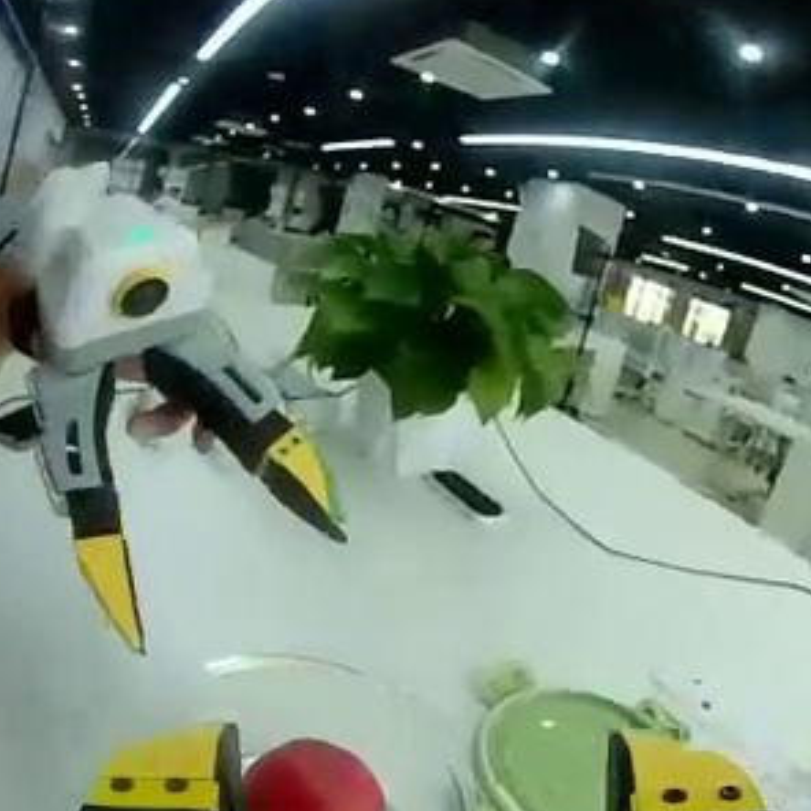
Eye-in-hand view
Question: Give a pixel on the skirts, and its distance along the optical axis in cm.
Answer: The camera can't see the skirts from here.

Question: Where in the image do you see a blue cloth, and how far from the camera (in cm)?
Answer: This image doesn't seem to have a blue cloth in it.

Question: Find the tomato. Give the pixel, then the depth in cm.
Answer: <316, 801>, 23 cm

